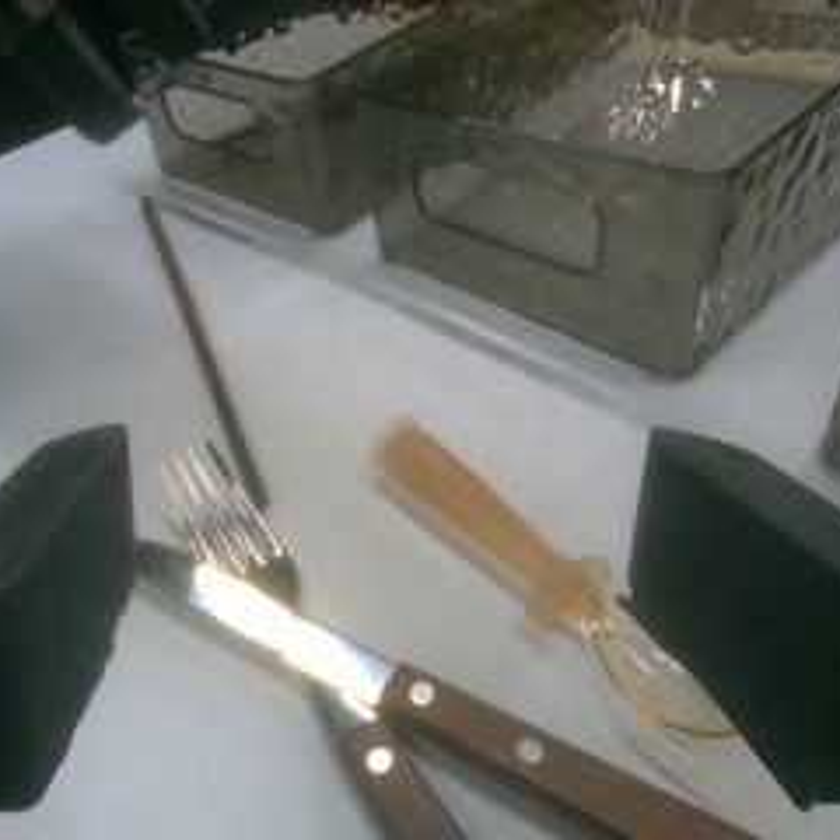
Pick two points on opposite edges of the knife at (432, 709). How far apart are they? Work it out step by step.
Actual span ≈ 1.3 cm
Edge pixels: (421, 733), (446, 683)
Span in the image = √((446 - 421)² + (733 - 683)²) = 56 px
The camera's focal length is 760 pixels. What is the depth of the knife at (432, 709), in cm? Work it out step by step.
Depth = focal length × actual span / span in the image = 760 × 1.3 / 56 = 17.6 cm
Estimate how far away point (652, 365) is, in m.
0.26
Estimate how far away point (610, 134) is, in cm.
39.4
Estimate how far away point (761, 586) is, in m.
0.08
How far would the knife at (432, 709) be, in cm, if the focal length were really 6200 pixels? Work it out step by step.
Depth = focal length × actual span / span in the image = 6200 × 1.3 / 56 = 143.9 cm
